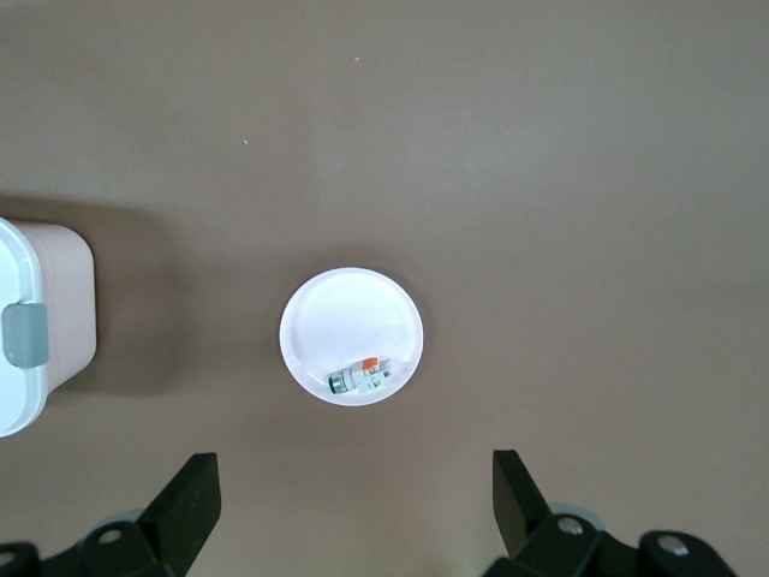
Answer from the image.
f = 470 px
the plate real width: 18.3cm
the plate depth: 60.4cm
